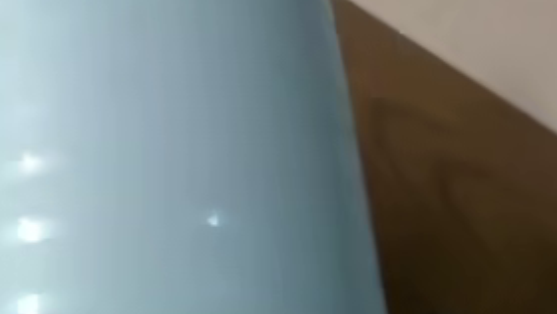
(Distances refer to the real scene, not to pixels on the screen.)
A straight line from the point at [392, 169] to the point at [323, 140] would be 43.9 cm long.
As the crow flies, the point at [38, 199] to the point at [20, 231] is 0.4 cm.
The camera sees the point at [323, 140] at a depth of 8.9 cm.
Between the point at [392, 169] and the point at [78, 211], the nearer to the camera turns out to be the point at [78, 211].
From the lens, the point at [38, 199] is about 7.0 cm away.
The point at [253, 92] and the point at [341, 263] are 2.3 cm apart.
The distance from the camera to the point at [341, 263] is 8.2 cm.
